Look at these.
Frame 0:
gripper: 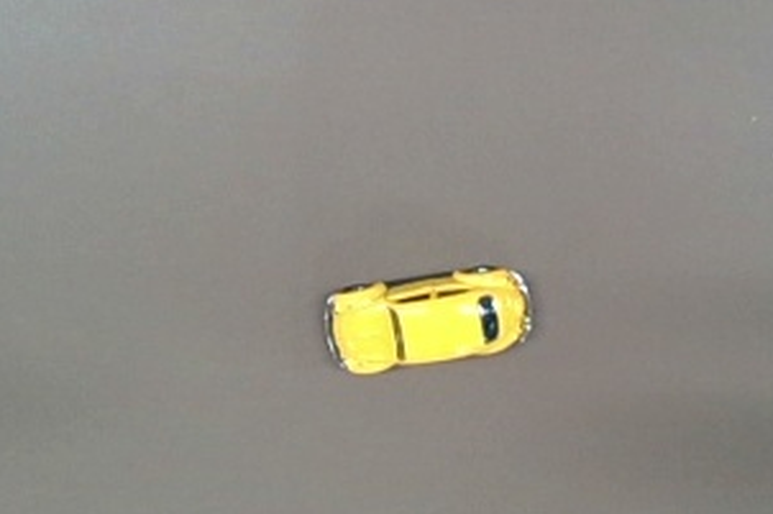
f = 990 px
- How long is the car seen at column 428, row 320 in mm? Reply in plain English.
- Tip to tip, the car seen at column 428, row 320 measures about 110 millimetres.
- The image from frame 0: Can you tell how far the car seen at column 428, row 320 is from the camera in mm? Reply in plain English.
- The camera is separated from the car seen at column 428, row 320 by 518 millimetres.
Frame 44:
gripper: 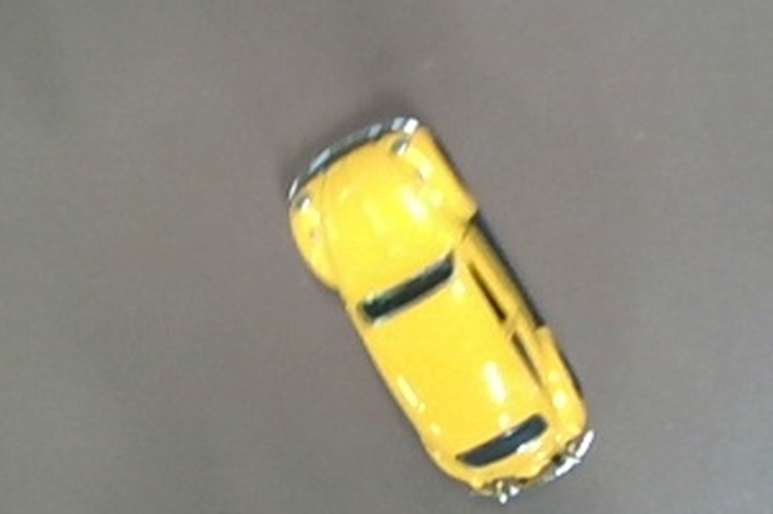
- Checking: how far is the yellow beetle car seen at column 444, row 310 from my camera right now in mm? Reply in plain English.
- From the viewpoint of this photo, the yellow beetle car seen at column 444, row 310 is 248 millimetres away.
